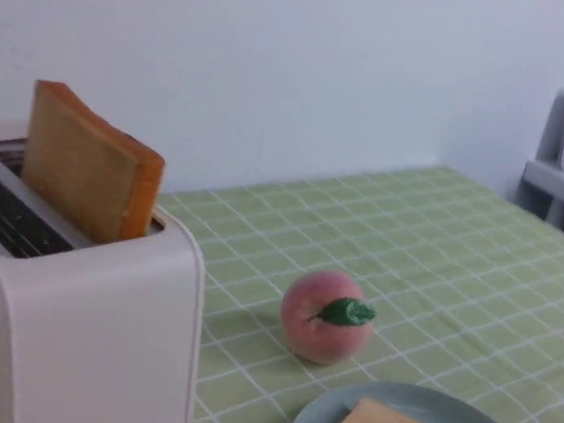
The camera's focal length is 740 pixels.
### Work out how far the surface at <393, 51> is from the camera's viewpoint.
99.8 cm

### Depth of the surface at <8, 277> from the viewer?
37.3 cm

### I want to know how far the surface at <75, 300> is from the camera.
39.2 cm

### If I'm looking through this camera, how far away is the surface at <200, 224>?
82.6 cm

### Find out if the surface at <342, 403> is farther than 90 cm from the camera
nope

